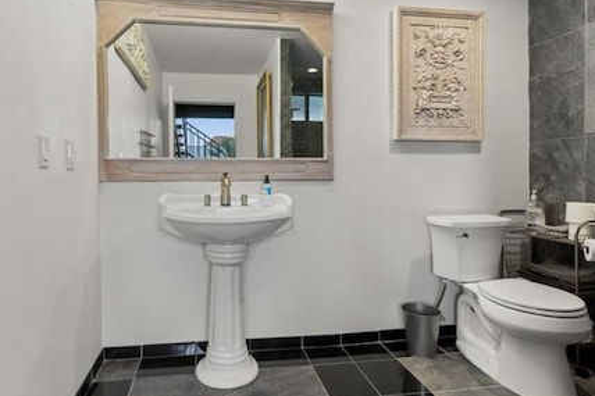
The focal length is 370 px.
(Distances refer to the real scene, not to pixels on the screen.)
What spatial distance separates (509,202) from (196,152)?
196cm

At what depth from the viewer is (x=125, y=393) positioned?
66.3 inches

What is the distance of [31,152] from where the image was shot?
1.13m

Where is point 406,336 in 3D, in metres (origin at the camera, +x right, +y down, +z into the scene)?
(0.62, 0.81, 2.29)

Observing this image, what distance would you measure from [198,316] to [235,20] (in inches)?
65.8

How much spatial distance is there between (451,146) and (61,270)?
7.24ft

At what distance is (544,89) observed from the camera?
2.43 meters

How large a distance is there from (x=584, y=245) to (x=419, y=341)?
0.92m

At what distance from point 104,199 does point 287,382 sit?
1.34 meters

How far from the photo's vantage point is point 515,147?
8.31ft

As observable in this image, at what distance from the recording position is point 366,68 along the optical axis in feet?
7.41

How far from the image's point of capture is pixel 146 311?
2.02 m

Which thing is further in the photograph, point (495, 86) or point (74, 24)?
point (495, 86)

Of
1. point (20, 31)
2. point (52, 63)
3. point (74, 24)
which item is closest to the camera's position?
point (20, 31)

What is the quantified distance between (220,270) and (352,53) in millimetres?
1451

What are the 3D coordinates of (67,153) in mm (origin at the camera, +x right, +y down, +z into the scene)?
(-949, -183, 1432)

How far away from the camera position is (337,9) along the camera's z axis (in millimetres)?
2197

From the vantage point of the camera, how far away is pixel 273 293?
7.14ft

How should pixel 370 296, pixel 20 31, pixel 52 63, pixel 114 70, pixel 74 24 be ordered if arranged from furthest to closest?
pixel 370 296
pixel 114 70
pixel 74 24
pixel 52 63
pixel 20 31

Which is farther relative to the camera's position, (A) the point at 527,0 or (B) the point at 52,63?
(A) the point at 527,0

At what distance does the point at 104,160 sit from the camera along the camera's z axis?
1897mm

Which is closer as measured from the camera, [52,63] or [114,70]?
[52,63]

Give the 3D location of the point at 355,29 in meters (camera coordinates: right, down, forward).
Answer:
(0.32, -0.99, 2.23)
